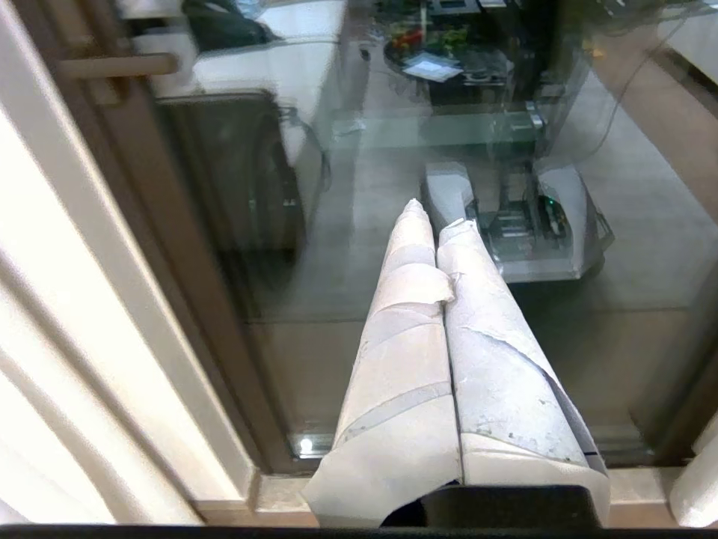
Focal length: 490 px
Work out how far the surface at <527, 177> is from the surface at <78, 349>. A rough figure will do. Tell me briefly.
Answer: Looks like 28 in.
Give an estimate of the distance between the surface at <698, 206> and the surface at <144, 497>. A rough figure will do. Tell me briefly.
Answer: Approximately 42 in.
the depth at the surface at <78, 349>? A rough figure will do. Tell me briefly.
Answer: It's about 30 in away.
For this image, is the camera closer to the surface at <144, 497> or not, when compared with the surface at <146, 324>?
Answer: No
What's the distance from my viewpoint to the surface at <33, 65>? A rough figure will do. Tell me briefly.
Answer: 21 in.
